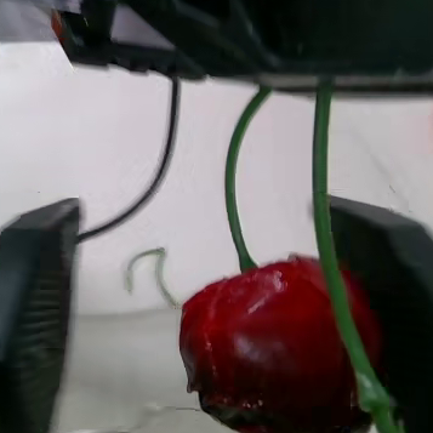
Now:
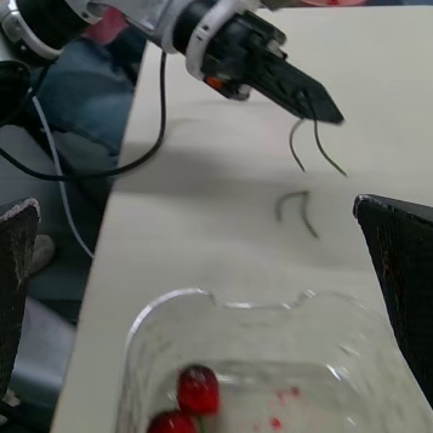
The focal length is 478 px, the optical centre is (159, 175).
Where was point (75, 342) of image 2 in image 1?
out of view
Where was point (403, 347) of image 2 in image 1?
on the gripper
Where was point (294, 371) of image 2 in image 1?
out of view
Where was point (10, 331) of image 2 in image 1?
on the gripper
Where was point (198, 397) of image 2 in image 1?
out of view
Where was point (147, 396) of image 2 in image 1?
out of view
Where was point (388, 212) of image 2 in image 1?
on the gripper
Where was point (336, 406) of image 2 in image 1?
out of view
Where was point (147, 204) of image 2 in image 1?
out of view
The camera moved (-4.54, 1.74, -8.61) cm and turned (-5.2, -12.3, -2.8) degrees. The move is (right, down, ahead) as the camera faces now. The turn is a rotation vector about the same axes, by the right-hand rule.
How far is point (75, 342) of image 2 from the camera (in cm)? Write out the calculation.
Match in image 1: out of view, so can't triangulate
Estimated depth: about 35.3 cm
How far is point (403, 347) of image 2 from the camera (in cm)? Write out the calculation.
Match in image 1: it moves with the camera, so can't triangulate
Estimated depth: about 8.6 cm
